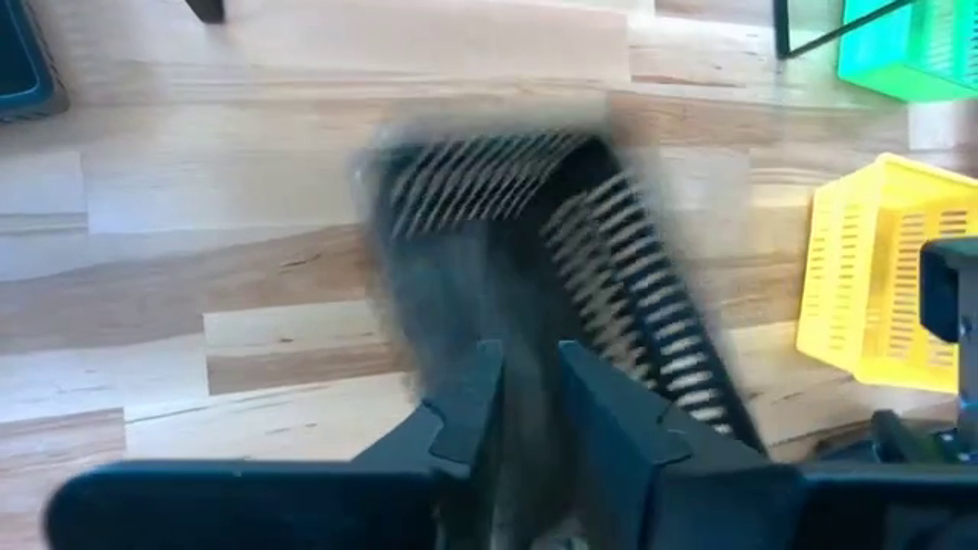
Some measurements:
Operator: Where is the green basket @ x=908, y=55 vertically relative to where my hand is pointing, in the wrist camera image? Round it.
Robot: up 9 cm
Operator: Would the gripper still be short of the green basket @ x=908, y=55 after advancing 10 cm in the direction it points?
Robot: yep
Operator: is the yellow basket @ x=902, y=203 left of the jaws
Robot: nope
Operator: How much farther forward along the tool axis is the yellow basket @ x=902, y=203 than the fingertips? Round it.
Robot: 29 cm
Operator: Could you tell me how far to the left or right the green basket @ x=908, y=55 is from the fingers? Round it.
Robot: right 28 cm
